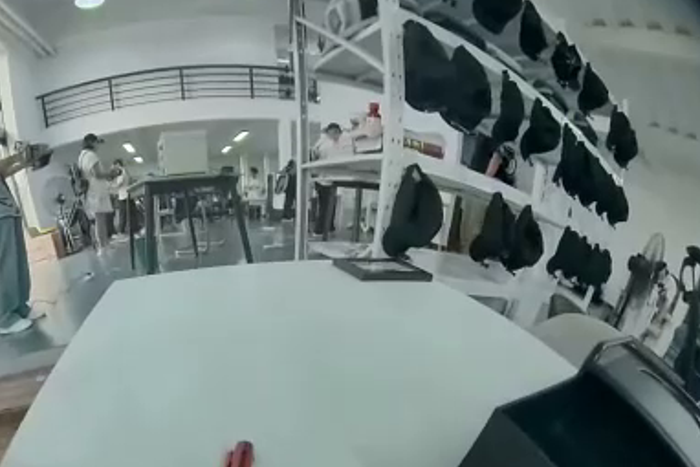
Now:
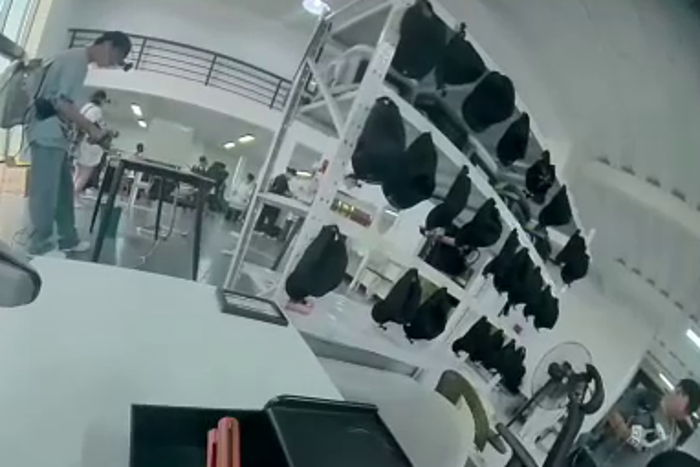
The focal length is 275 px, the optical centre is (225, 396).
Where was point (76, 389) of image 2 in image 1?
[297, 418]
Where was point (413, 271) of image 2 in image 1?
[497, 196]
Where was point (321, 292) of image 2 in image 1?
[424, 240]
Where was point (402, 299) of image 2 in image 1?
[499, 228]
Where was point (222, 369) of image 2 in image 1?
[431, 341]
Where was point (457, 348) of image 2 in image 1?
[552, 269]
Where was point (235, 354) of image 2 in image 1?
[423, 321]
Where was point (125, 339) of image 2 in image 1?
[297, 334]
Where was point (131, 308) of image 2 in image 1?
[267, 300]
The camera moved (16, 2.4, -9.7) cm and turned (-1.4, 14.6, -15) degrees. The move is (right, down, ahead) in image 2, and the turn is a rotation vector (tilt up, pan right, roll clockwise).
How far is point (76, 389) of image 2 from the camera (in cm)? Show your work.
Same point in image 1: (297, 418)
Lens distortion: too large to triangulate
Depth ≈ 28.1 cm
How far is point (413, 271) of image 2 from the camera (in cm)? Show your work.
Same point in image 1: (497, 196)
Lens distortion: too large to triangulate
Depth ≈ 83.1 cm
